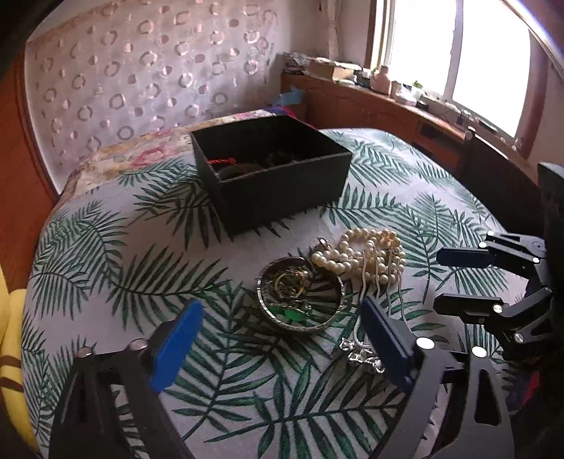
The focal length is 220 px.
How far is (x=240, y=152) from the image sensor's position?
0.248 metres

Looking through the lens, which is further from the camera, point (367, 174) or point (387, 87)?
point (387, 87)

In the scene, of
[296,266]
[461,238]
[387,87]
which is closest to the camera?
[296,266]

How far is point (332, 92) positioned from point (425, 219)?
165.0cm

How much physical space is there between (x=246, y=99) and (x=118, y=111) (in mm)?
1224

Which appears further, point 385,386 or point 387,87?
point 387,87

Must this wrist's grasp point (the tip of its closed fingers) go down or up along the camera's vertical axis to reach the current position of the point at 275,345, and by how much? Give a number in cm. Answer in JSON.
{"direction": "down", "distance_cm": 3.2}

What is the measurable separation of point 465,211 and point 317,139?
0.249m

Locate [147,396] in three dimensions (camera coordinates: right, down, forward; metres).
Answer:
(-0.040, 0.046, 0.042)

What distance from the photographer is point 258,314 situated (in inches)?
5.51

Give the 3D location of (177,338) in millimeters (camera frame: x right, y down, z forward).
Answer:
(-46, 43, 80)

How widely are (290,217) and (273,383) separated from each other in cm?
14.3

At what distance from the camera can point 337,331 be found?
134mm

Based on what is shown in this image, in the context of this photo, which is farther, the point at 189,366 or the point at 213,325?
the point at 213,325

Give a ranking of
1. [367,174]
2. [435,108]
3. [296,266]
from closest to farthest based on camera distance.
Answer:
1. [296,266]
2. [367,174]
3. [435,108]

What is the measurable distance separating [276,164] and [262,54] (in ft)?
6.820

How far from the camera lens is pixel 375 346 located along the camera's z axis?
0.081 m

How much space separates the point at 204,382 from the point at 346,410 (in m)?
0.088

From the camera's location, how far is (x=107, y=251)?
0.539 ft

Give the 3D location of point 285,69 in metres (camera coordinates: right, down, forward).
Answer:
(0.036, -1.749, 1.719)

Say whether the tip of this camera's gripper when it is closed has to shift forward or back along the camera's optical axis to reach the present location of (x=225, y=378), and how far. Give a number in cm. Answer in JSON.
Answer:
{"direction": "back", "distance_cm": 2.1}

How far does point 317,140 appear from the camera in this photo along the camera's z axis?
0.716ft

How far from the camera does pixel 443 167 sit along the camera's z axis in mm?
938

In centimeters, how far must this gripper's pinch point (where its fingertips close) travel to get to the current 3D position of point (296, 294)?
1.9

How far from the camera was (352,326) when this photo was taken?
0.446ft

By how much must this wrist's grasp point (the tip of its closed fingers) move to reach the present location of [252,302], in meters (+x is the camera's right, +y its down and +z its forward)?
(-0.020, 0.008, 0.015)

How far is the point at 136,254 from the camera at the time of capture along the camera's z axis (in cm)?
16.5
